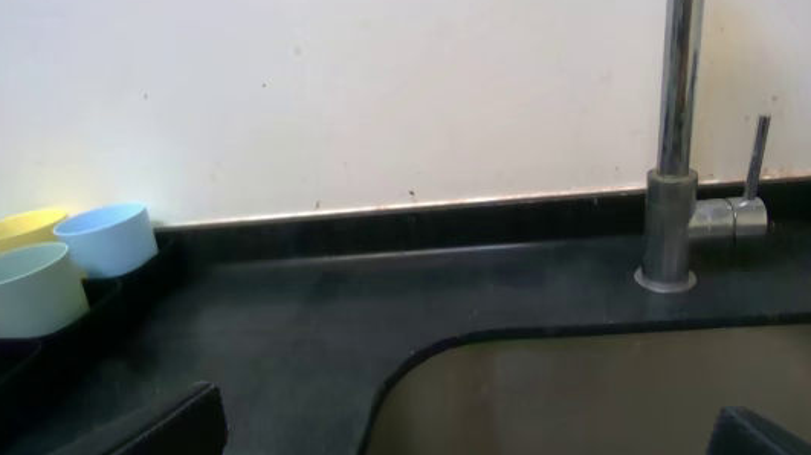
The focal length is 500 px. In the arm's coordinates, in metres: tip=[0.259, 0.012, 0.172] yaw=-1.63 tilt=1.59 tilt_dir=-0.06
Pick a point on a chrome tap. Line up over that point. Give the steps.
Chrome tap: at (674, 180)
Going straight down, the gripper lands: below the image
Gap right in the image ≈ 0.144 m
Gap up in the image ≈ 0.292 m
Image right, in the arm's axes = (cos(yaw), sin(yaw)) = (cos(-1.63), sin(-1.63)) = (-0.059, -0.998)
Image up, in the arm's axes = (-sin(yaw), cos(yaw)) = (0.998, -0.059)
Move = gap right × image right + gap up × image up = 0.144 × (-0.059, -0.998) + 0.292 × (0.998, -0.059) = (0.283, -0.161) m
Goal = tip + move = (0.259, 0.012) + (0.283, -0.161) = (0.542, -0.149) m
Distance to move = √(0.283² + (-0.161)²) = 0.326 m
Lined up to begin with (within 0.02 m)? 0.326 ≥ 0.02, so no
